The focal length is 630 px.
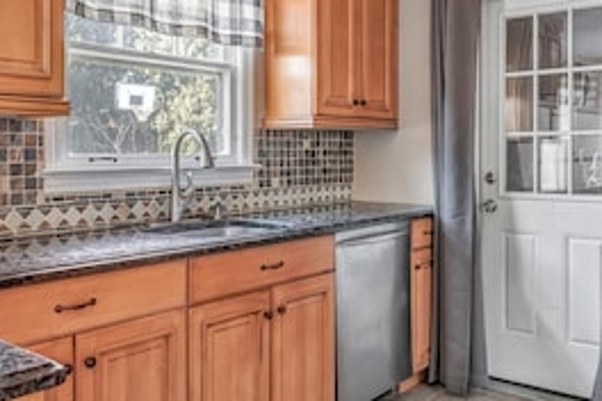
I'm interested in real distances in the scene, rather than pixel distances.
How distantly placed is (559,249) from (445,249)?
1.85ft

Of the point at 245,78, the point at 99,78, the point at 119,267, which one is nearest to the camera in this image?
the point at 119,267

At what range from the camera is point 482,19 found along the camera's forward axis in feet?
10.6

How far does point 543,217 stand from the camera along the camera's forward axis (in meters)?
3.14

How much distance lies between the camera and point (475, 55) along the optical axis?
3.22 meters

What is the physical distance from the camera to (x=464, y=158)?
324 centimetres

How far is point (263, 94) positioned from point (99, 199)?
104 cm

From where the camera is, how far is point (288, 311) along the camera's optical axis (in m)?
2.49

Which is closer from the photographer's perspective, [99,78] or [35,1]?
[35,1]

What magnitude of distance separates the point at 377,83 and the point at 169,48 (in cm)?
117

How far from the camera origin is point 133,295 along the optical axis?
76.1 inches

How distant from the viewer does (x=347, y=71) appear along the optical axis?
3.20m

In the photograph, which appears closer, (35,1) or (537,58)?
(35,1)

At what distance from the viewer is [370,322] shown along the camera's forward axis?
2.93 metres

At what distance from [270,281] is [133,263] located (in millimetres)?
630

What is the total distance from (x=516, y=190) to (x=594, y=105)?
57cm

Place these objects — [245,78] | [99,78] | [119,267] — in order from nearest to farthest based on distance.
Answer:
[119,267]
[99,78]
[245,78]

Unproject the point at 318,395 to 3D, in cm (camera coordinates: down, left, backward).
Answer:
(80, -8, -265)

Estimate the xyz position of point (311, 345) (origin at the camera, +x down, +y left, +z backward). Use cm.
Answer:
(59, -5, -261)

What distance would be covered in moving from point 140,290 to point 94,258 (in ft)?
0.56

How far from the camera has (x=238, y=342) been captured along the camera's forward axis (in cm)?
229

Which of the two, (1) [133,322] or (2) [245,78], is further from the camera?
(2) [245,78]

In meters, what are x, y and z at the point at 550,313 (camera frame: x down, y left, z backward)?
(0.56, -1.26, -3.13)
